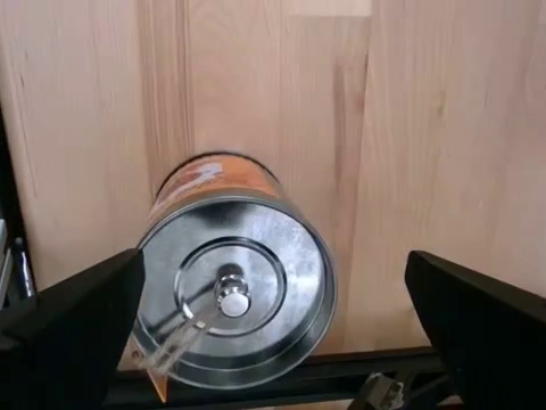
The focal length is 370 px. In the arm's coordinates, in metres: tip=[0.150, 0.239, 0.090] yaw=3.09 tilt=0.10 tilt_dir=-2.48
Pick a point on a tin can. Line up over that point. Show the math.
Tin can: pixel (238, 257)
Spot straight below the gripper: (271, 239)
Offset right in the image ≈ -0.012 m
Offset up in the image ≈ -0.006 m
Image right, in the arm's axes = (cos(yaw), sin(yaw)) = (cos(3.09), sin(3.09)) = (-0.999, 0.052)
Image up, in the arm's axes = (-sin(yaw), cos(yaw)) = (-0.052, -0.999)
Move = offset right × image right + offset up × image up = -0.012 × (-0.999, 0.052) + (-0.006) × (-0.052, -0.999) = (0.012, 0.005) m
Goal = tip + move = (0.150, 0.239) + (0.012, 0.005) = (0.162, 0.244) m
Length of the move = √(0.012² + 0.005²) = 0.013 m
Lined up before the move (within 0.02 m)? 0.013 < 0.02, so yes
